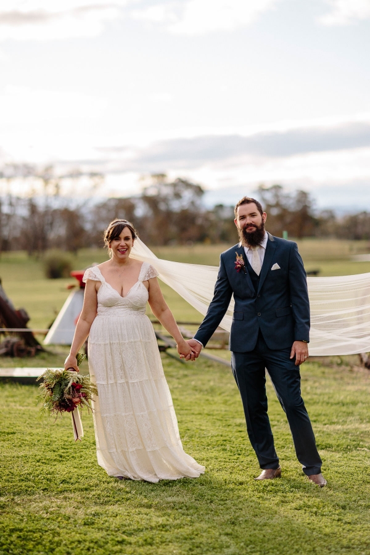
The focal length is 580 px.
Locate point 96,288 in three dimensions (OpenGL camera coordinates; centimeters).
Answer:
(-73, -9, -476)

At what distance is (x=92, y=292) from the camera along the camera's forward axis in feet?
15.6

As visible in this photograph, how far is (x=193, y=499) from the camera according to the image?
4.25m

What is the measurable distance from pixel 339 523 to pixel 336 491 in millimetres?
621

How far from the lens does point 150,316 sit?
16.9m

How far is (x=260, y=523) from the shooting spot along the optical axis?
386cm

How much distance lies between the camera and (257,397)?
185 inches

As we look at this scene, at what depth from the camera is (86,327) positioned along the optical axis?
4.77m

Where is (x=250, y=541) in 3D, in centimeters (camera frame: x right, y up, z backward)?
(41, -164, -360)

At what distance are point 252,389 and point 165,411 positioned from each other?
29.4 inches

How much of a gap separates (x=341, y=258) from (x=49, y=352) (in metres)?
42.5

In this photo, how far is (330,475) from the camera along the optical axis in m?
4.80

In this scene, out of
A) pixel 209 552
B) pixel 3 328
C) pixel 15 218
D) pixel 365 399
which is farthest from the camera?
pixel 15 218

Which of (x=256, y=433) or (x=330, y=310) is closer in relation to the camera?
(x=256, y=433)

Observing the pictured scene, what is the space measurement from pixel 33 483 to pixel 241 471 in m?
1.72

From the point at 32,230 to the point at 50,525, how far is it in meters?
56.6

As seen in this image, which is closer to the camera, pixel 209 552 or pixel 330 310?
pixel 209 552

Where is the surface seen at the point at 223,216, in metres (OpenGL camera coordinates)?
(4.70, 7.49, -70.50)

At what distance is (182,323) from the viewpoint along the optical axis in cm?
1113

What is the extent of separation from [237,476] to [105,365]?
4.72 feet

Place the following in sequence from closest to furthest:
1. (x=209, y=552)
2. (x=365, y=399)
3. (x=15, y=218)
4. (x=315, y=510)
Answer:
(x=209, y=552) → (x=315, y=510) → (x=365, y=399) → (x=15, y=218)

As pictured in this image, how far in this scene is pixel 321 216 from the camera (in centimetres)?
7212

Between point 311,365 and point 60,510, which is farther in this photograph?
point 311,365
